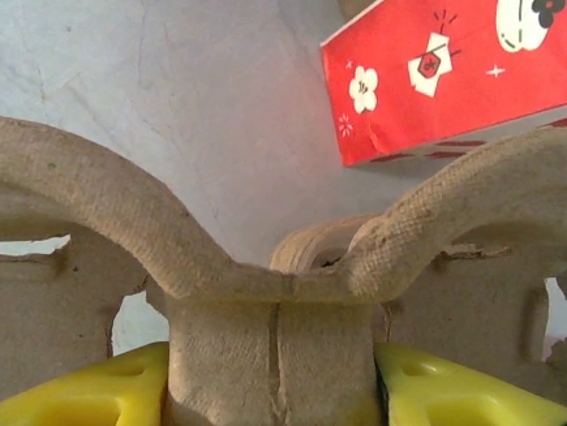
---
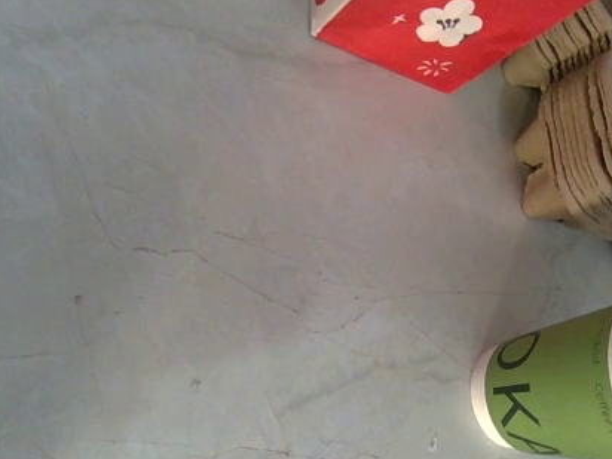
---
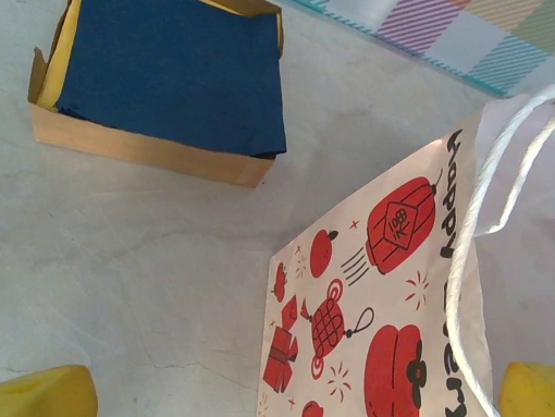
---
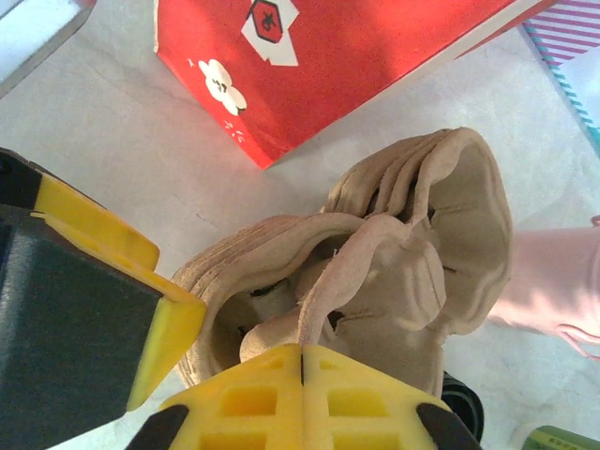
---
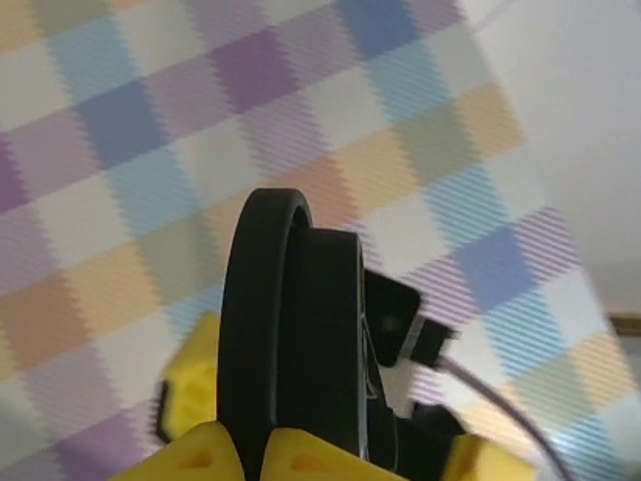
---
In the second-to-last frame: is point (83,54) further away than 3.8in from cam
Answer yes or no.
Yes.
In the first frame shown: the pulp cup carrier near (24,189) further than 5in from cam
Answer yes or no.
No.
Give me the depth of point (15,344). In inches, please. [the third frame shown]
The camera is 12.4in from point (15,344).
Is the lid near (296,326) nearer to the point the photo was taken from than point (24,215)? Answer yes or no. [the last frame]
Yes.
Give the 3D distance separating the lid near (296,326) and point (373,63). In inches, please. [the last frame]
I get 28.9in.
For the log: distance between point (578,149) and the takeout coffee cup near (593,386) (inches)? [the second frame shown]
I'd say 6.0in.
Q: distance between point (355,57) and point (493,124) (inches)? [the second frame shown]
Around 4.7in, point to point.
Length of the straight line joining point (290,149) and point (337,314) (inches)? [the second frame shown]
Estimated: 3.6in.
